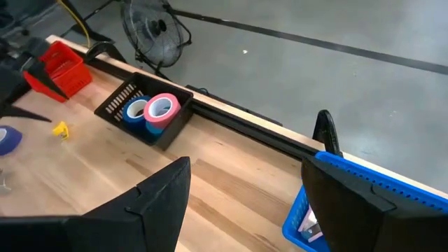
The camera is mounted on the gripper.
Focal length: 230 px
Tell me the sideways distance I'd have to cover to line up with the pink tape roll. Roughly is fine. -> The sideways correction needed to align the end effector with the pink tape roll is 0.13 m left.
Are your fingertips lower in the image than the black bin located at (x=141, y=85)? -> Yes.
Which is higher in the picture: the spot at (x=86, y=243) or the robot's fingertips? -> The robot's fingertips are higher in the picture.
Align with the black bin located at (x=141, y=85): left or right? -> To bring the tool in line with the black bin located at (x=141, y=85), nudge it left.
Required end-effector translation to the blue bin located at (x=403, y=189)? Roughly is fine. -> The move that takes the tool tip to the blue bin located at (x=403, y=189), in its own frame, is 0.18 m right, 0.10 m down and 0.11 m forward.
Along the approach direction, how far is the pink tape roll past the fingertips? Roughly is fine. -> Depth-wise, along the approach, the pink tape roll lies in front of the fingers by 0.29 m.
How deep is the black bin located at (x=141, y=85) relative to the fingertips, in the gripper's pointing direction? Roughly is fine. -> The remaining forward travel before the fingers are even with the black bin located at (x=141, y=85) is 0.36 m.
